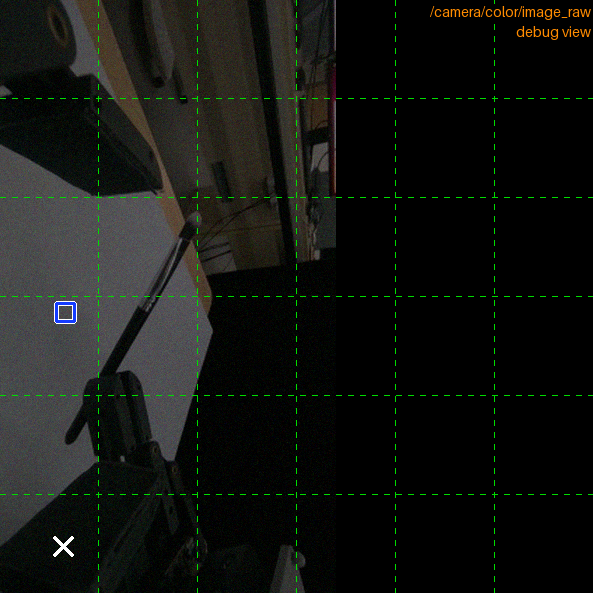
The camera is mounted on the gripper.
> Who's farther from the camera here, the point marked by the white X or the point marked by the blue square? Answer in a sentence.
The point marked by the blue square is further.
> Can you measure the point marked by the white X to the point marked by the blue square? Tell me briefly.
Roughly 25.3 centimeters.
